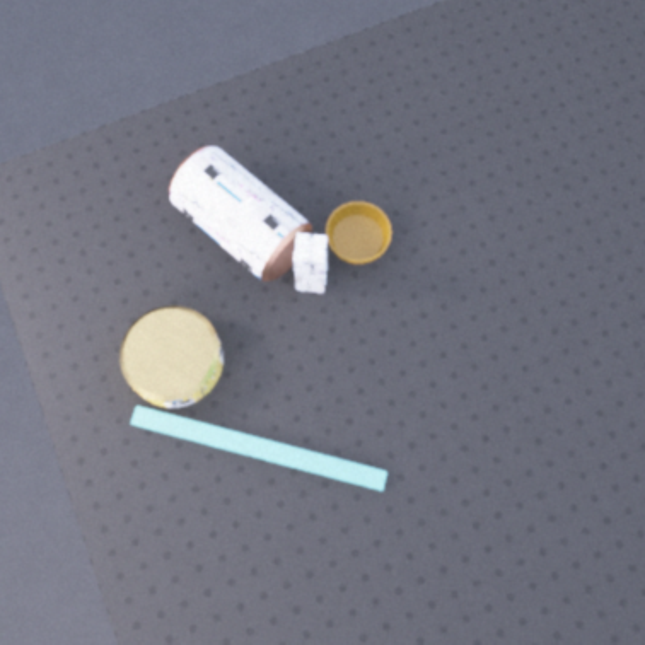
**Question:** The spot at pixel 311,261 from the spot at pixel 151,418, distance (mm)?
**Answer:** 196

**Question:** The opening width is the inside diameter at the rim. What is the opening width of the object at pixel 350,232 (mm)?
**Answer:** 57

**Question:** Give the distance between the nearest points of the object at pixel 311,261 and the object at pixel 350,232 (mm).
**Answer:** 12

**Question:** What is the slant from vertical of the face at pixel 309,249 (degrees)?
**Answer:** 90

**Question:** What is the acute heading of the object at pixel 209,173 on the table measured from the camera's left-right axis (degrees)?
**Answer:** 42

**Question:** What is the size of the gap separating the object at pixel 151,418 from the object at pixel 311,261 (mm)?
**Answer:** 141

